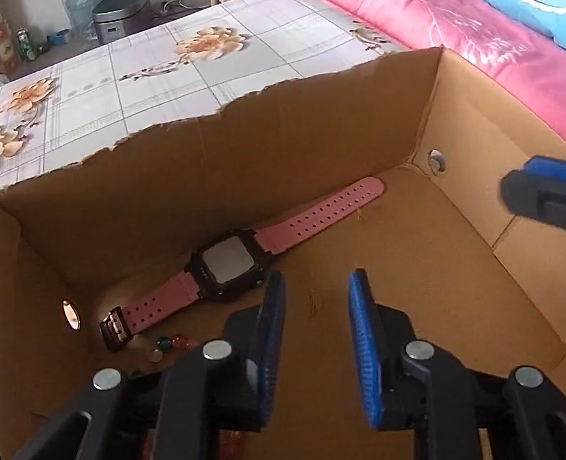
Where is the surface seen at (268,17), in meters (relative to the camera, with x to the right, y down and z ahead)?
(-0.027, -0.315, 0.472)

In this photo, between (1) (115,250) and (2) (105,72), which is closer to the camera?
(1) (115,250)

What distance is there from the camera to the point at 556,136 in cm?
15.6

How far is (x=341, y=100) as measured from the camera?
20.9cm

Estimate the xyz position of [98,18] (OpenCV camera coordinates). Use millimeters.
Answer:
(-827, -886, 1216)

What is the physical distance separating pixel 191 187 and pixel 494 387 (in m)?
0.18

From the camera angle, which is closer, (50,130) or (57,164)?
(57,164)

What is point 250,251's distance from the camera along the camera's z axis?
236 mm

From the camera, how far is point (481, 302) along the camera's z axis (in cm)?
22.6

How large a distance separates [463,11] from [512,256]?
44.7 centimetres

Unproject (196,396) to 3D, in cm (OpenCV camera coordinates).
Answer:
(-1.8, 3.4, 6.6)

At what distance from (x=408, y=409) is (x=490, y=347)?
0.611 ft

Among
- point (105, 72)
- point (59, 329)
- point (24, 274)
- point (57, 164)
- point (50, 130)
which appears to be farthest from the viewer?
point (105, 72)

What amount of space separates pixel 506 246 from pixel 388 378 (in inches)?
8.32

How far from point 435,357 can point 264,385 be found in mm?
39

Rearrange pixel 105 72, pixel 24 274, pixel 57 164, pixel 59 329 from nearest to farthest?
pixel 24 274 → pixel 59 329 → pixel 57 164 → pixel 105 72

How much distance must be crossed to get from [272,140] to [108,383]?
0.551 feet

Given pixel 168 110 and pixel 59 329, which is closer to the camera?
pixel 59 329

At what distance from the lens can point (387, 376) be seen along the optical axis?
2.94 inches

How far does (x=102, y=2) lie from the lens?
4.178ft

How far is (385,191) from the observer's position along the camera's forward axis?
0.924 ft

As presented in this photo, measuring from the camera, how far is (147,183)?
188 millimetres

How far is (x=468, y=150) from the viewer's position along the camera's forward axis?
231 mm
